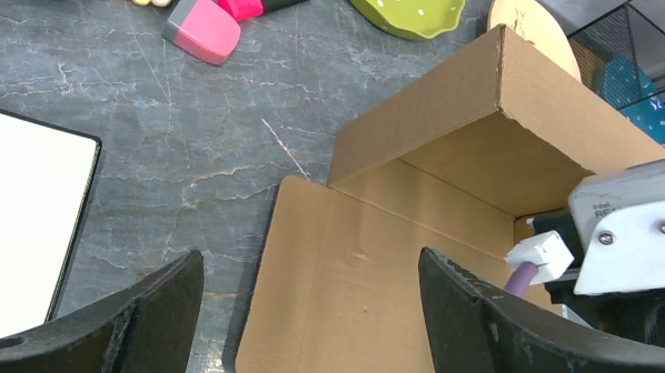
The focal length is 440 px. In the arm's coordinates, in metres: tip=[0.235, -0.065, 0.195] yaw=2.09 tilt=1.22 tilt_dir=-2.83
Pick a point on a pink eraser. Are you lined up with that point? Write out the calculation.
Pink eraser: at (199, 27)
Spot straight below the gripper: (181, 298)
Error right in the image ≈ -0.010 m (measured parallel to the ground, though from here the point appears right of the landing spot)
Error up in the image ≈ 0.205 m
Image right, in the arm's axes = (cos(yaw), sin(yaw)) = (cos(2.09), sin(2.09)) = (-0.496, 0.868)
Image up, in the arm's axes = (-sin(yaw), cos(yaw)) = (-0.868, -0.496)
Move = error right × image right + error up × image up = -0.010 × (-0.496, 0.868) + 0.205 × (-0.868, -0.496) = (-0.173, -0.110) m
Goal = tip + move = (0.235, -0.065) + (-0.173, -0.110) = (0.062, -0.175) m
Distance to move = √((-0.173)² + (-0.110)²) = 0.205 m
Lined up (within 0.02 m)? 0.205 ≥ 0.02, so no
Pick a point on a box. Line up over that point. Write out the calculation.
Box: at (485, 144)
Spot straight below the gripper: (181, 298)
Error right in the image ≈ 0.212 m
Error up in the image ≈ 0.125 m
Image right, in the arm's axes = (cos(yaw), sin(yaw)) = (cos(2.09), sin(2.09)) = (-0.496, 0.868)
Image up, in the arm's axes = (-sin(yaw), cos(yaw)) = (-0.868, -0.496)
Move = error right × image right + error up × image up = 0.212 × (-0.496, 0.868) + 0.125 × (-0.868, -0.496) = (-0.214, 0.122) m
Goal = tip + move = (0.235, -0.065) + (-0.214, 0.122) = (0.021, 0.057) m
Distance to move = √((-0.214)² + 0.122²) = 0.246 m
Lined up before the move (within 0.02 m)? 0.246 ≥ 0.02, so no
